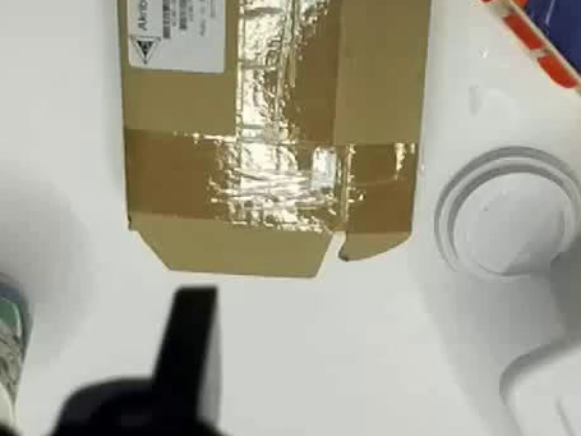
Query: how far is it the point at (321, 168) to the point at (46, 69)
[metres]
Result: Approximately 0.162 metres.
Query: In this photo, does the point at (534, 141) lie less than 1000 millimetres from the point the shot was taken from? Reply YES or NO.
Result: YES.
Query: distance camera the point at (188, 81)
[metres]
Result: That's 0.481 metres.
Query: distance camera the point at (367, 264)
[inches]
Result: 22.8 inches, roughly.
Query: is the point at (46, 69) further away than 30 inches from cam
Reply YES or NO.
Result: NO.
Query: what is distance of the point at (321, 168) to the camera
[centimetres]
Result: It's 49.9 centimetres away.
